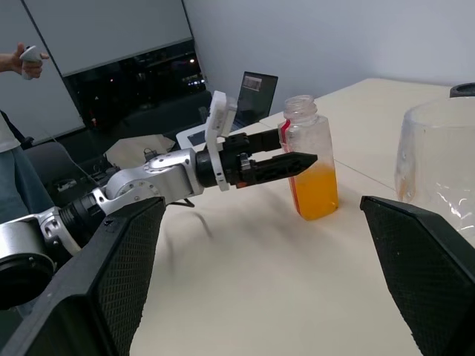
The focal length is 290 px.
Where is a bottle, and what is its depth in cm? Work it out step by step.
Pixel: (304, 133)
Endpoints: (299, 96), (317, 217)
Size in the image = √((317 - 299)² + (217 - 96)²) = 122 px
Physical size ≈ 15.5 cm
Distance from the camera = focal length · physical size / size in the image = 290 · 15.5 / 122 = 36.8 cm
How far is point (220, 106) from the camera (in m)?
0.30
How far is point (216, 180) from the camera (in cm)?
34.3
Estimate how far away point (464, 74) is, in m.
0.57
